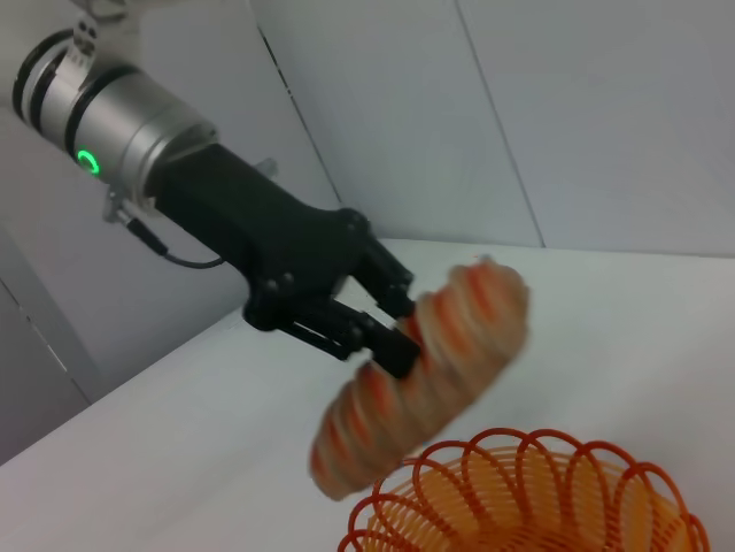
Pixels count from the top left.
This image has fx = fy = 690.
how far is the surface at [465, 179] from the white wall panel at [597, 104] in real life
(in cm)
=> 22.7 centimeters
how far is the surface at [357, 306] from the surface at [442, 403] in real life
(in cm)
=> 50.8 centimeters
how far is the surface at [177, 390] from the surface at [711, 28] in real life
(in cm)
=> 66.0 centimeters
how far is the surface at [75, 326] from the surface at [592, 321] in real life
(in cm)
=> 66.5 centimeters
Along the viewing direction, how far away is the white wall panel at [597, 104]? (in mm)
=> 565 millimeters
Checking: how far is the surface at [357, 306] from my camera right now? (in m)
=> 0.824 meters
